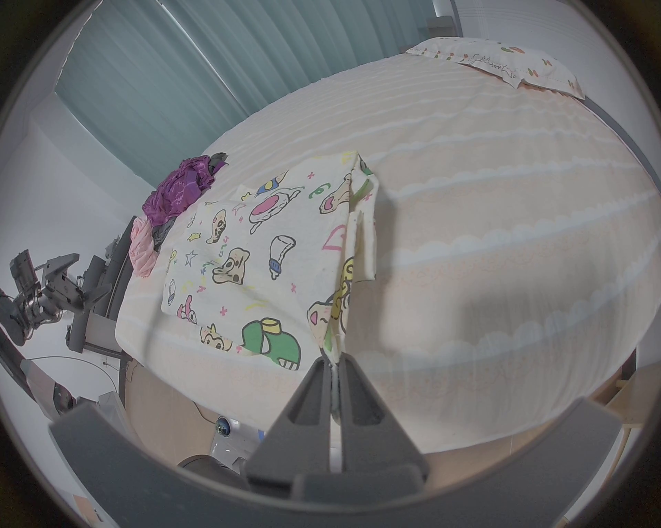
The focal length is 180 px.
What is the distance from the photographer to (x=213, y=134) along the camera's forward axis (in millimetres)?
1216

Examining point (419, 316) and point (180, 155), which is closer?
point (419, 316)

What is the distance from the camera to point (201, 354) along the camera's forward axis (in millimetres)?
175

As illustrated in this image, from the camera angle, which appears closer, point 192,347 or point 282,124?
point 192,347

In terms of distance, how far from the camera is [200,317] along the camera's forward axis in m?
0.127

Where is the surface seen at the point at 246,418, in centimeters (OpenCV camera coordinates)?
(-7.8, 14.5, 12.5)

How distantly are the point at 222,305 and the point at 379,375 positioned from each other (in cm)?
12.7

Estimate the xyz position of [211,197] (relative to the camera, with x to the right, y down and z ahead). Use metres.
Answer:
(-0.306, -0.175, 0.393)

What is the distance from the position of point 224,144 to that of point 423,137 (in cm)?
102.1

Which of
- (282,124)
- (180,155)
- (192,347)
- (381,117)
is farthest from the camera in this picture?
(180,155)

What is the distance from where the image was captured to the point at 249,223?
157 mm

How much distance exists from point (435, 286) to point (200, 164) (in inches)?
28.00

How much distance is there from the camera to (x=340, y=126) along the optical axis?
0.283 meters

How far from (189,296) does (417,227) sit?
22.1cm

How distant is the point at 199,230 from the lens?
20.8 centimetres

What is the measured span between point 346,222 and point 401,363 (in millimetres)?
98

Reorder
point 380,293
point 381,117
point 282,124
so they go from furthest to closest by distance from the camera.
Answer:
point 282,124 > point 381,117 > point 380,293

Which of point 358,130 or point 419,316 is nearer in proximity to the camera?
point 419,316

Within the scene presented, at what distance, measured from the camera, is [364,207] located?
11.3 centimetres

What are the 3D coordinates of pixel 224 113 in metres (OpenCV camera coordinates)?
(-0.889, -1.268, 1.073)

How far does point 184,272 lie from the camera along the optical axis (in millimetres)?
164

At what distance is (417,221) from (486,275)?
0.072 m

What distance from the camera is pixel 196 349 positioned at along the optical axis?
0.183 metres
